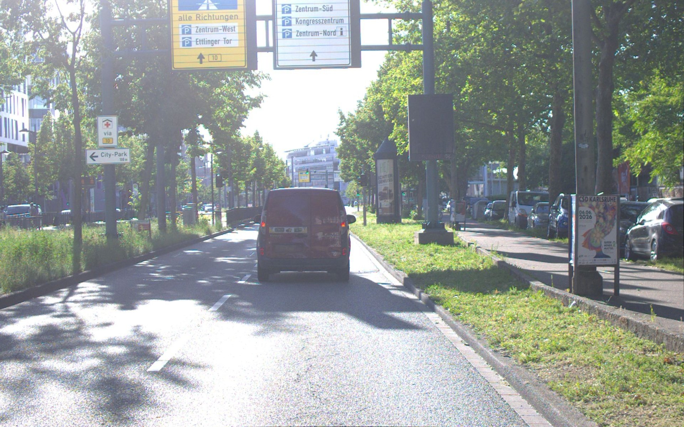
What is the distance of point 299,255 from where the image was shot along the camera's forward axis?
869 inches

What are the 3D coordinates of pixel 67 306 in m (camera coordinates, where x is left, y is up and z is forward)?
(4.02, -1.44, 18.02)

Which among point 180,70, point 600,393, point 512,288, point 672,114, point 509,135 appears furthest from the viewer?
point 672,114

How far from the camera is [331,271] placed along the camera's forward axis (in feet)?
72.8

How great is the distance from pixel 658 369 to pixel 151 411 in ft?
13.1

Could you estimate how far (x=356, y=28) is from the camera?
35210 mm

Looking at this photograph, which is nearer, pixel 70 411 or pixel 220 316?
pixel 70 411

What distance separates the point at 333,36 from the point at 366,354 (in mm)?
23863

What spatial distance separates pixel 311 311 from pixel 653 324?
5646 mm

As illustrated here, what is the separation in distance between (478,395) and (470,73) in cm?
3232

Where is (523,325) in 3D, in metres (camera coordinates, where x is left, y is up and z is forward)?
(-2.00, -1.26, 13.30)

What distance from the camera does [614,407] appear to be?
8.31m

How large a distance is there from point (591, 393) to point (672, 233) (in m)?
17.0

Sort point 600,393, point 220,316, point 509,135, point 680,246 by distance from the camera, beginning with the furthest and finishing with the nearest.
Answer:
point 509,135 > point 680,246 > point 220,316 > point 600,393

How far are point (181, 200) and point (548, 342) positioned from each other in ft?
130

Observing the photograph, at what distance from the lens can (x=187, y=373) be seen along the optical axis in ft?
35.7

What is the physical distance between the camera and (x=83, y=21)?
3171 cm

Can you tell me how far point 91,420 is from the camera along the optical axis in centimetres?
853

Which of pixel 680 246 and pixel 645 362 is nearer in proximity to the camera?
pixel 645 362

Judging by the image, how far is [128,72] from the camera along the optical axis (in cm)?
3644

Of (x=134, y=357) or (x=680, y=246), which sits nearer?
(x=134, y=357)

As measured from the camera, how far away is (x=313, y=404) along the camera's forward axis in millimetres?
9156

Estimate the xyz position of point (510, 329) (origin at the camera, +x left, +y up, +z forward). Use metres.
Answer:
(-1.80, -1.26, 12.87)
